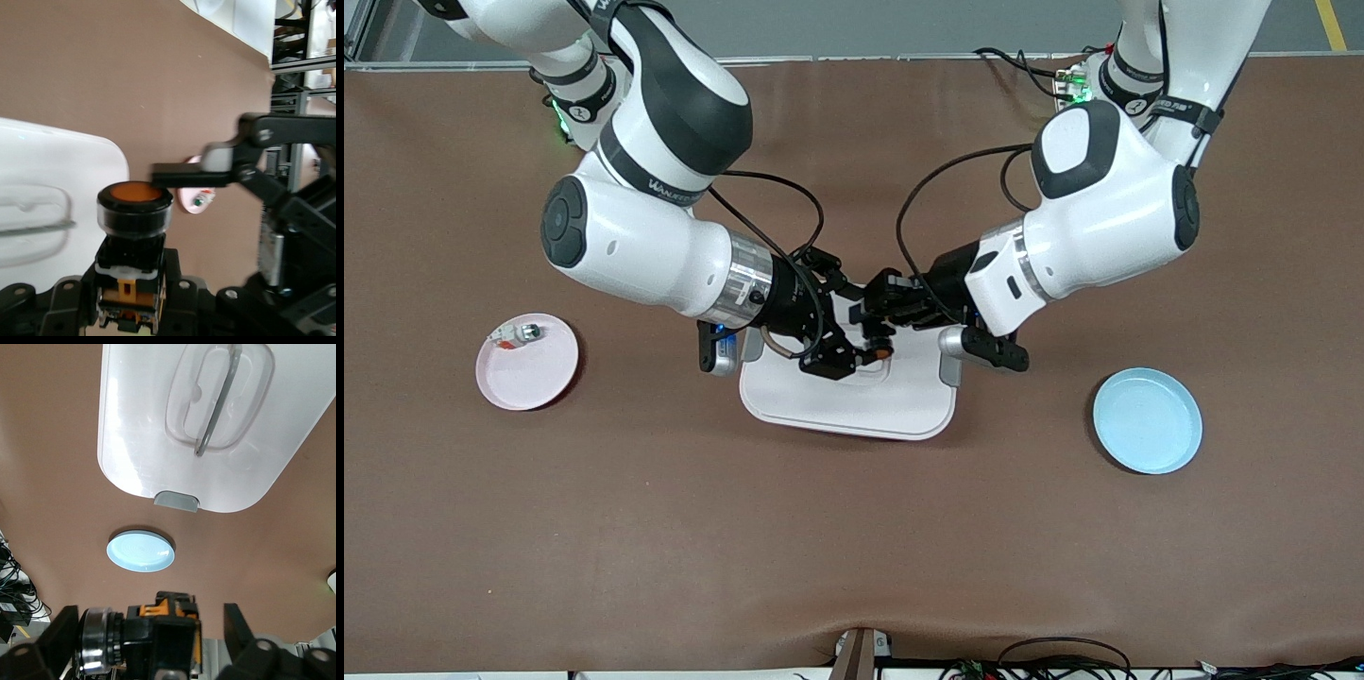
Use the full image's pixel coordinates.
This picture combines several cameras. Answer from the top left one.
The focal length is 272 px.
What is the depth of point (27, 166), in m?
0.319
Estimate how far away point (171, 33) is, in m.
0.712
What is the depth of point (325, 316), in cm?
14.6
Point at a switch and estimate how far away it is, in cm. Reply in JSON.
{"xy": [134, 199], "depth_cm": 11.8}
